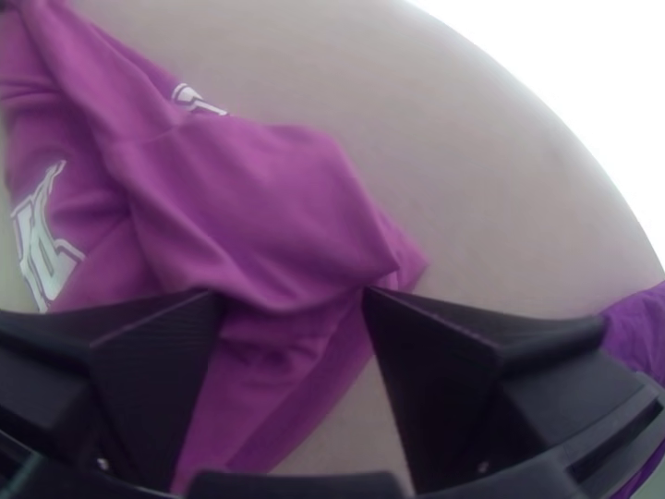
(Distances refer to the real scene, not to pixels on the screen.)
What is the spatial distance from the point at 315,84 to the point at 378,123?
1.77 inches

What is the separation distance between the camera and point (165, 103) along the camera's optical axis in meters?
0.124

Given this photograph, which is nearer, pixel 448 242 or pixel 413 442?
pixel 413 442

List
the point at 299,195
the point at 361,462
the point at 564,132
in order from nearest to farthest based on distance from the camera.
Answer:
the point at 299,195 < the point at 361,462 < the point at 564,132

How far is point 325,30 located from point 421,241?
0.152 metres

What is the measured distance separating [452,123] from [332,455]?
0.205 m

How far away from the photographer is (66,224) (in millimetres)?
117

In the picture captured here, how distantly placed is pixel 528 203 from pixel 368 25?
0.163 m

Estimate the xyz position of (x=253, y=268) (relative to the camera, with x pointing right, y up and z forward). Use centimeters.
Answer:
(-2.6, -0.7, 10.3)

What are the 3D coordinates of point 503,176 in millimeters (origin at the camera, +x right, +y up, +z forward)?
(109, 42, 176)

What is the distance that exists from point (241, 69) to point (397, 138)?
4.17 inches

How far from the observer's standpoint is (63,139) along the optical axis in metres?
0.131

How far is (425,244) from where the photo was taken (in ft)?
0.545

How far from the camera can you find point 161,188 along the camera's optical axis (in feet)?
0.347

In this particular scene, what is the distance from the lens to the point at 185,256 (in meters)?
0.100

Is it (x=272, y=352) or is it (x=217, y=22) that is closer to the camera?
(x=272, y=352)

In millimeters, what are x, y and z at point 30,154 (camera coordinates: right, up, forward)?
(-199, 56, 131)

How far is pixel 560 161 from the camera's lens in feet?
0.600

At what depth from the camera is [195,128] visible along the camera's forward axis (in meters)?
0.108

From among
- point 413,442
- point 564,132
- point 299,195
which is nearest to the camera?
point 413,442

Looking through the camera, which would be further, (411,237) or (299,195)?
(411,237)

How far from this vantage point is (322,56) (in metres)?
0.175

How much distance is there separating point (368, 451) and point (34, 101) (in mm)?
312
